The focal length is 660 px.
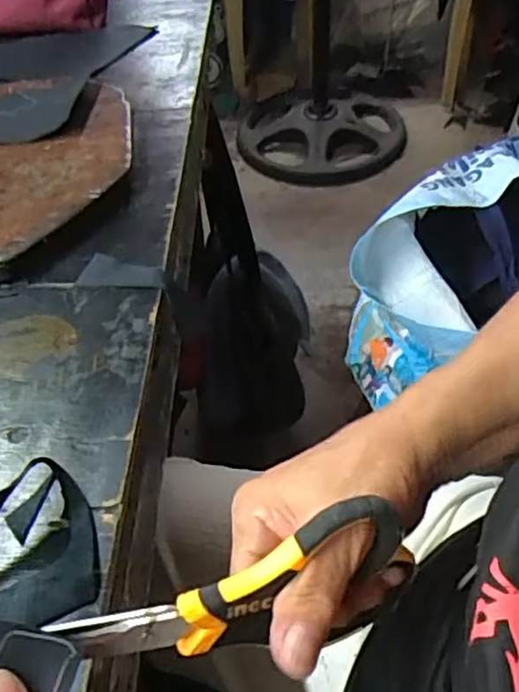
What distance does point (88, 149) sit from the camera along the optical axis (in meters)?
0.538

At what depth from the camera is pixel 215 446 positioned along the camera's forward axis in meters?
1.202

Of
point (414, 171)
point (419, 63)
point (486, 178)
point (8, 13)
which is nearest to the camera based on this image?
point (486, 178)

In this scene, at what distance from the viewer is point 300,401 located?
3.722 feet

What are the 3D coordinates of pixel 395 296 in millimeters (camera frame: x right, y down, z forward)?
(111, -41, 547)

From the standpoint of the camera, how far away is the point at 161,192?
0.522 metres

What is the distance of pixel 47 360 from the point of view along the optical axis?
0.410 meters

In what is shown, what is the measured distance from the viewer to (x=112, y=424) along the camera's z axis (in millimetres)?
372

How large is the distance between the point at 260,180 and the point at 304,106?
28.9 centimetres

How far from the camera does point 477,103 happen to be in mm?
2016

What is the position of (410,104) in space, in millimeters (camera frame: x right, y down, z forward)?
(448, -716, 1945)

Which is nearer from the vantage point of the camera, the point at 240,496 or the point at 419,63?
the point at 240,496

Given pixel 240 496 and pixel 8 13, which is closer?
pixel 240 496

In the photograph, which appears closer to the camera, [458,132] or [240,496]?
[240,496]

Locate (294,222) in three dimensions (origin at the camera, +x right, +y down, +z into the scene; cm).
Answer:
(8.8, -31.1, 165.4)

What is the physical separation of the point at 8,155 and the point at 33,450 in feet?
0.938

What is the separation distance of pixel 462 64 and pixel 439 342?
167.5cm

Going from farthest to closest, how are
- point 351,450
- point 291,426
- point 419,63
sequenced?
point 419,63 → point 291,426 → point 351,450

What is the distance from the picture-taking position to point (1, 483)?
35.0cm

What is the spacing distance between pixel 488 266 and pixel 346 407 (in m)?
0.709

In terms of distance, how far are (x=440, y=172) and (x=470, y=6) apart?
1313 millimetres

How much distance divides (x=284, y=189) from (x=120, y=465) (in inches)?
57.75

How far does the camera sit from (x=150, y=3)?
789 millimetres
